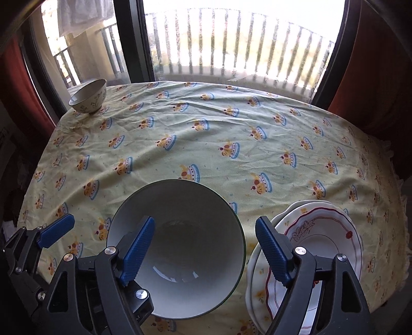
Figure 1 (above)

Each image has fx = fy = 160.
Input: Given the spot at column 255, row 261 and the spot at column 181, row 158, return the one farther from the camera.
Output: spot at column 181, row 158
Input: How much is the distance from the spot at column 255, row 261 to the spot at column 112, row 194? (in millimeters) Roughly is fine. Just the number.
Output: 235
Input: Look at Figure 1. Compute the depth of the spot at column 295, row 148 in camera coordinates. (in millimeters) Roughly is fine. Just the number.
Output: 287
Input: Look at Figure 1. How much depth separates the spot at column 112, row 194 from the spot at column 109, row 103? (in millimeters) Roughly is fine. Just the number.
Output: 141
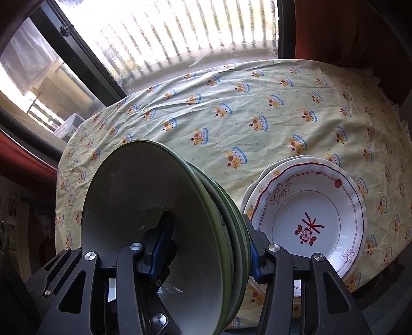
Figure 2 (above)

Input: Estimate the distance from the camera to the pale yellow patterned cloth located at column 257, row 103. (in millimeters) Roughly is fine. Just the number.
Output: 299
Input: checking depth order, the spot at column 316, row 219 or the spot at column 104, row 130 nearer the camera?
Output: spot at column 316, row 219
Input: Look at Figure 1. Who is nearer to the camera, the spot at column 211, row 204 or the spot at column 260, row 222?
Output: spot at column 260, row 222
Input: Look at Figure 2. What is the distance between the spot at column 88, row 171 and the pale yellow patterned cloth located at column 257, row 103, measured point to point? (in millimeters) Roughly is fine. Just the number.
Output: 460
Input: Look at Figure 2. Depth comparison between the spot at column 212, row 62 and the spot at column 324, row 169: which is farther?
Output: spot at column 212, row 62
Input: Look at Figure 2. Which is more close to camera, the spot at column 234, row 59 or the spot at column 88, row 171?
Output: spot at column 88, row 171
